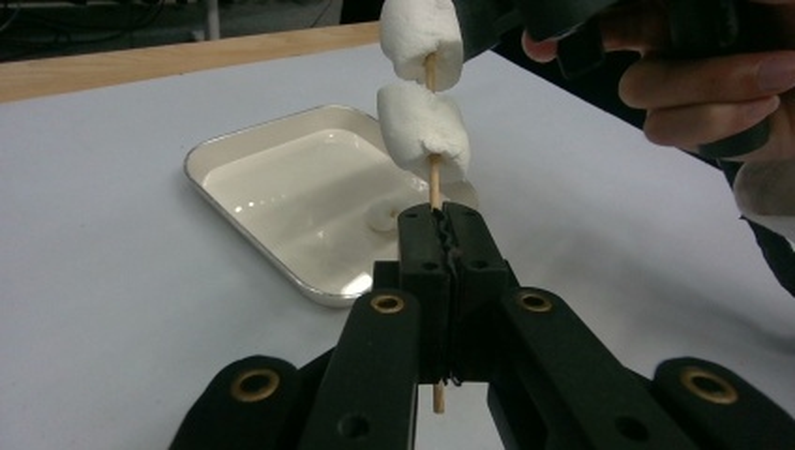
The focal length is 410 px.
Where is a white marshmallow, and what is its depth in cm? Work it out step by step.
Pixel: (420, 32)
Edge pixels: (381, 45), (462, 45)
Apparent size = 462 − 381 = 81 px
Real size ≈ 2.9 cm
Depth = focal length × real size / apparent size = 410 × 2.9 / 81 = 14.7 cm
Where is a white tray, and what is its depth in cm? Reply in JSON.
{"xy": [293, 173], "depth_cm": 28.4}
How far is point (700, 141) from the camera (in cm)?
17.2
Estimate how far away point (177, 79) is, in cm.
33.9
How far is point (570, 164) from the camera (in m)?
0.390
